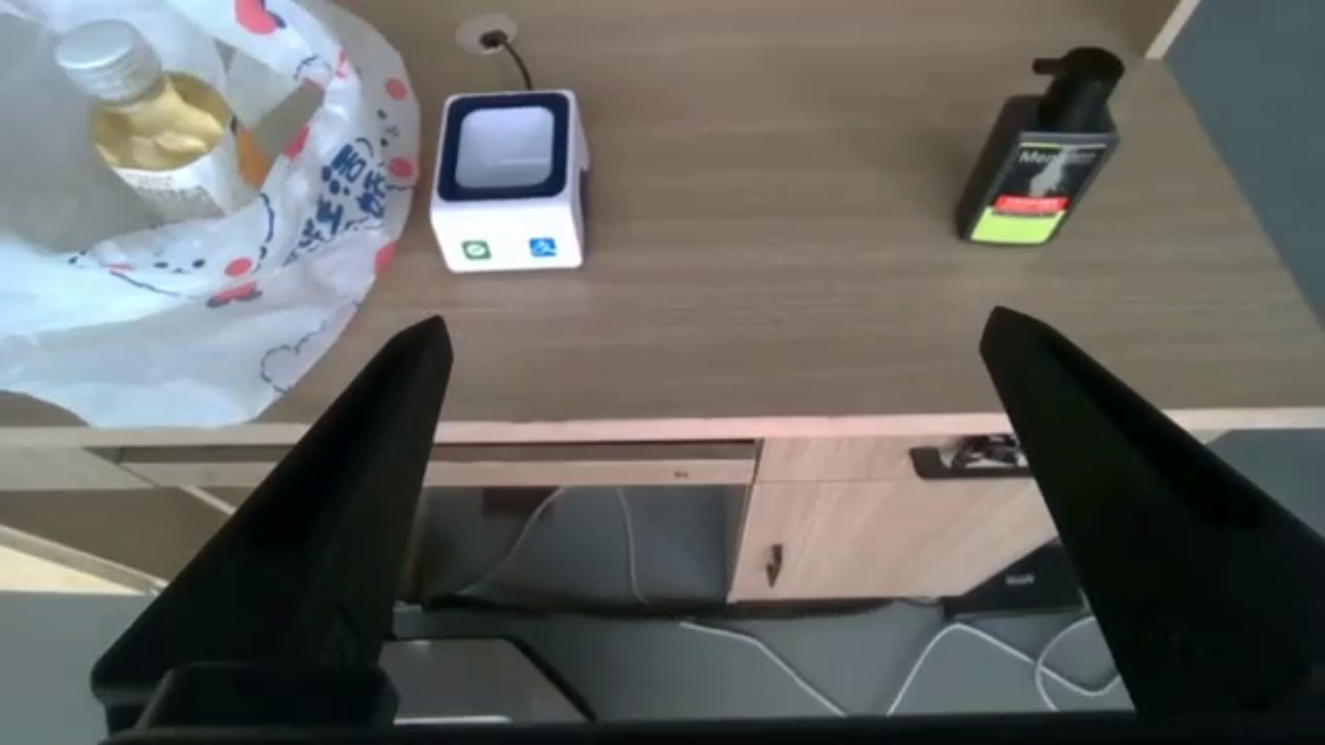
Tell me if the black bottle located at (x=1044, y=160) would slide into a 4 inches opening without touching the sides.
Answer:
yes
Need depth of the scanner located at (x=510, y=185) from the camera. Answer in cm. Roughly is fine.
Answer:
44 centimeters from the camera.
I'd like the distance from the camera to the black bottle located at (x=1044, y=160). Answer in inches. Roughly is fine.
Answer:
16 inches.
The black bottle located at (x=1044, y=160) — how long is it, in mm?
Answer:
I'd say 131 millimeters.
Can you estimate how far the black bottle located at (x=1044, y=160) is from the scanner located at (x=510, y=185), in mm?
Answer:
I'd say 329 millimeters.
